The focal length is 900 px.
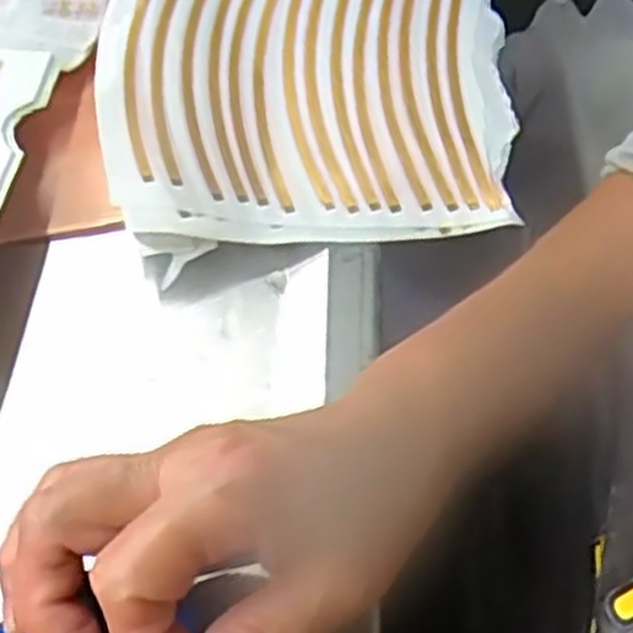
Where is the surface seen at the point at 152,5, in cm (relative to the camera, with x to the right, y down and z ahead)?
(-8.5, -16.1, 48.3)

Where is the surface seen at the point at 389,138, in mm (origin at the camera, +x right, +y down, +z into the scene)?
(36, -87, 443)

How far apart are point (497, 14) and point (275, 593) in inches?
14.98

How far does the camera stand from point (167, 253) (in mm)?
419

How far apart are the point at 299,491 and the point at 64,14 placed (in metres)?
0.369

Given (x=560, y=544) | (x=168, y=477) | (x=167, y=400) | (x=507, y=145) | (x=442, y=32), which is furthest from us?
(x=442, y=32)

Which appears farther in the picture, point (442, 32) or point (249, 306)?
point (442, 32)

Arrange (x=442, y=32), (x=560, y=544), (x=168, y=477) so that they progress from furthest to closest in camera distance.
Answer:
(x=442, y=32), (x=560, y=544), (x=168, y=477)

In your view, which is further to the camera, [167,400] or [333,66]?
[333,66]

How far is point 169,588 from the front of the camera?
0.746 feet

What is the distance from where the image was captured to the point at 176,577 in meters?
0.228

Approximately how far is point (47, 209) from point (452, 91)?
208 millimetres

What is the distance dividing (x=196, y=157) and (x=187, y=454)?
21.5cm

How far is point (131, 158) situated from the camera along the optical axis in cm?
42.9

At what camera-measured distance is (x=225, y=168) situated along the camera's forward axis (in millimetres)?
431

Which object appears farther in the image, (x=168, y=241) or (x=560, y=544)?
(x=168, y=241)

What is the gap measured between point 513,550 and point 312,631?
0.121 metres

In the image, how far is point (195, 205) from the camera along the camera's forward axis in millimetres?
417

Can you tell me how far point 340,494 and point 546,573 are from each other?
0.114 metres

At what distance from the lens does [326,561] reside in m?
0.240

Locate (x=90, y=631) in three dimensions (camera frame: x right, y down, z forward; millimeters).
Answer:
(-61, 85, 243)

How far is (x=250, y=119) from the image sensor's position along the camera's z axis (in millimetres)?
449

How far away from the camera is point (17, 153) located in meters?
0.433
